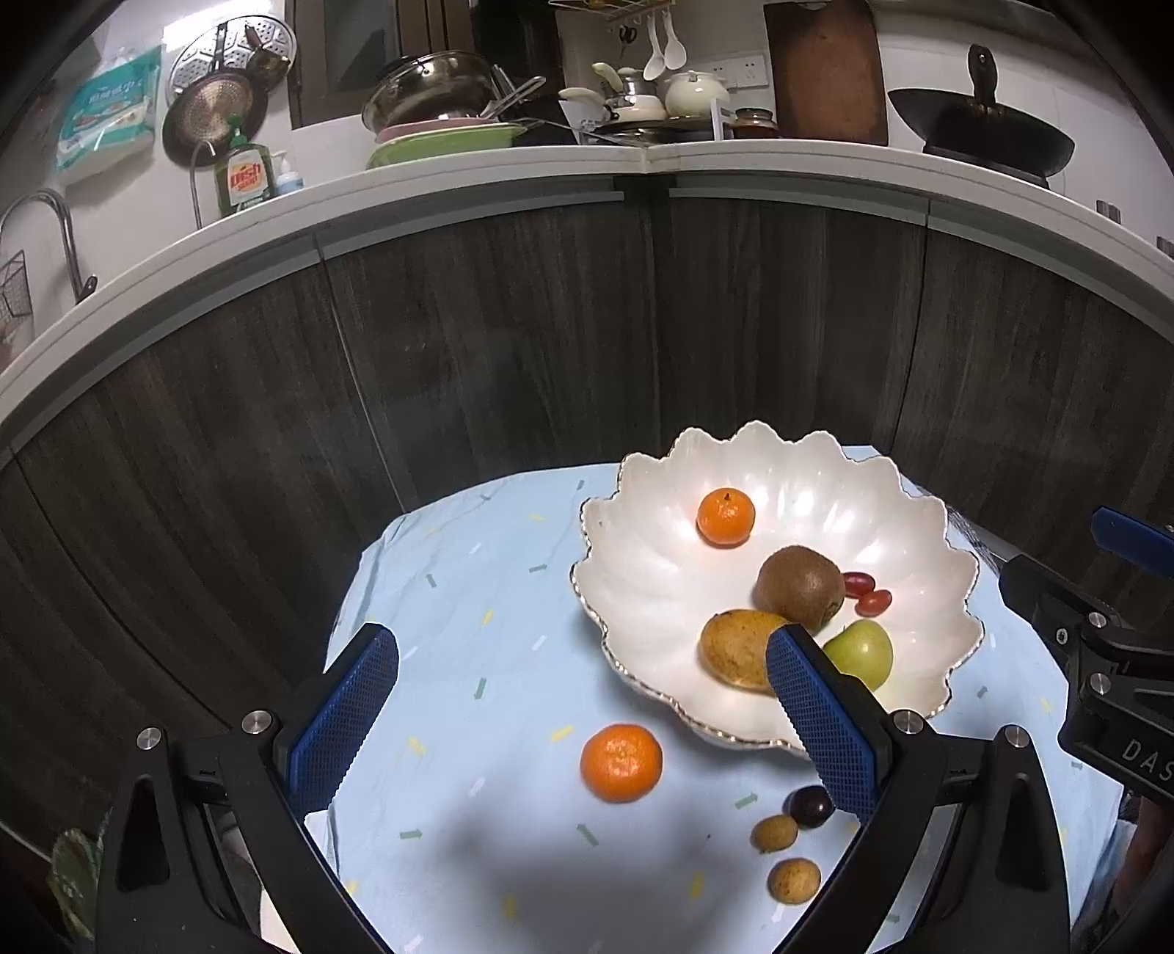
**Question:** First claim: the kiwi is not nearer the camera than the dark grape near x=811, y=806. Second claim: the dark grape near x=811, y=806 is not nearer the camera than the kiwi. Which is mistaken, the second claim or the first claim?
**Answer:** the second claim

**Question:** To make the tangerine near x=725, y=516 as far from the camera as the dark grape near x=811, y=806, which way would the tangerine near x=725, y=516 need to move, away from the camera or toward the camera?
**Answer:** toward the camera

